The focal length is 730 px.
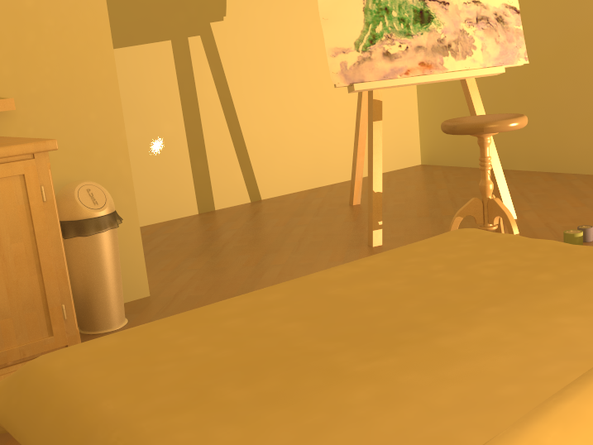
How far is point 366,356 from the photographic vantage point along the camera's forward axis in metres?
1.06

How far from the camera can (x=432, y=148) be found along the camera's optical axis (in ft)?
18.5

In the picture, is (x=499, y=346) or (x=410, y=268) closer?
(x=499, y=346)

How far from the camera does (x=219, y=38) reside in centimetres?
460

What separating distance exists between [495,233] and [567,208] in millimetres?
2294

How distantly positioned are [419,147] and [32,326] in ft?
13.8

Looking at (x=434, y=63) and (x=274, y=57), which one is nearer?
(x=434, y=63)

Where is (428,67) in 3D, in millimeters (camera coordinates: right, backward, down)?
(613, -3443, -719)

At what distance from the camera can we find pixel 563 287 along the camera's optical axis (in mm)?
1270

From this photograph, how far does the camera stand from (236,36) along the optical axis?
4666mm

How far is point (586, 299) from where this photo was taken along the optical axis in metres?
1.21

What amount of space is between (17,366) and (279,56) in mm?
3321

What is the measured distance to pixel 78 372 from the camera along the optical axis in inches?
43.1

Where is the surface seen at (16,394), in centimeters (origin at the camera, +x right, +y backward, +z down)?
(-44, -112, 27)

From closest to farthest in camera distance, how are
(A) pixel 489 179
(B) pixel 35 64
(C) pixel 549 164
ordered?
(B) pixel 35 64
(A) pixel 489 179
(C) pixel 549 164

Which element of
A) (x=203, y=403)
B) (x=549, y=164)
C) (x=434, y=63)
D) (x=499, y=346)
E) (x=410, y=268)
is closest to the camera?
(x=203, y=403)

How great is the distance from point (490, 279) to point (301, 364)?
1.56 ft

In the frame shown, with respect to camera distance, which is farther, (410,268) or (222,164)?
(222,164)

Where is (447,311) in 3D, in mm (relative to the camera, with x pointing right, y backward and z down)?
(248, -1210, 146)

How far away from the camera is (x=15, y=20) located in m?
2.54

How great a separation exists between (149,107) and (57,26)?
174cm

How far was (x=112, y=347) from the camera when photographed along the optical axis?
1.19 meters

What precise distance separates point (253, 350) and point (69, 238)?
154cm
